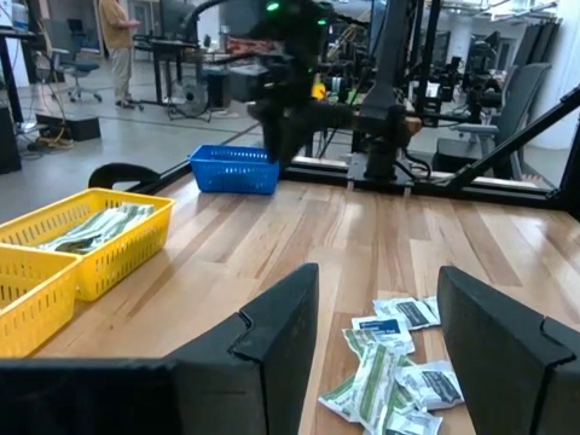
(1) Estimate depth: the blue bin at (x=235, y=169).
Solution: 65.8 centimeters
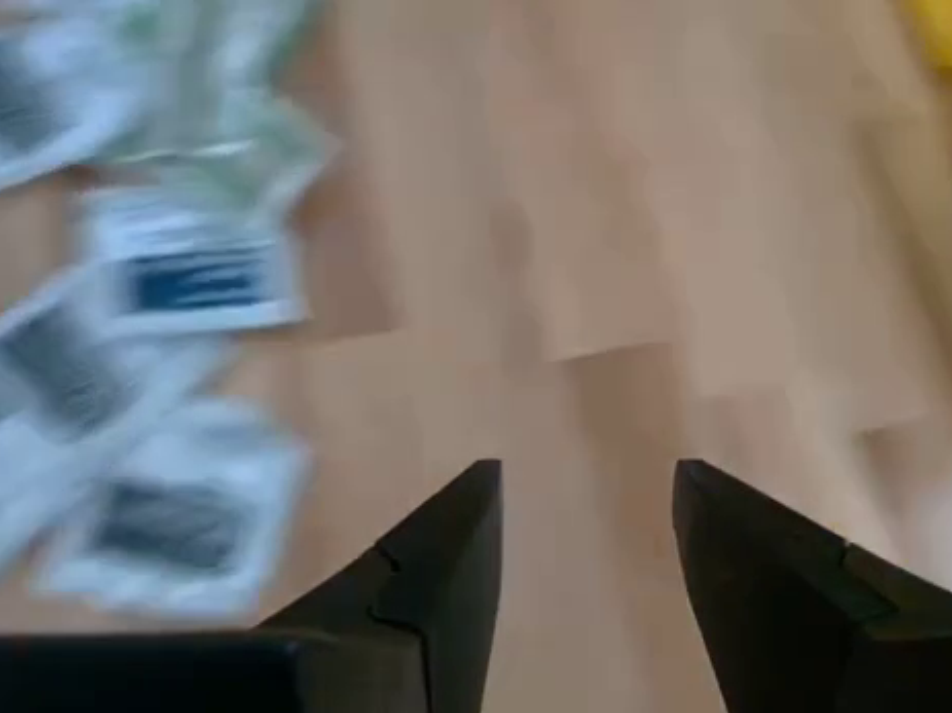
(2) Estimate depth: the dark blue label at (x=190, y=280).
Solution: 18.4 centimeters
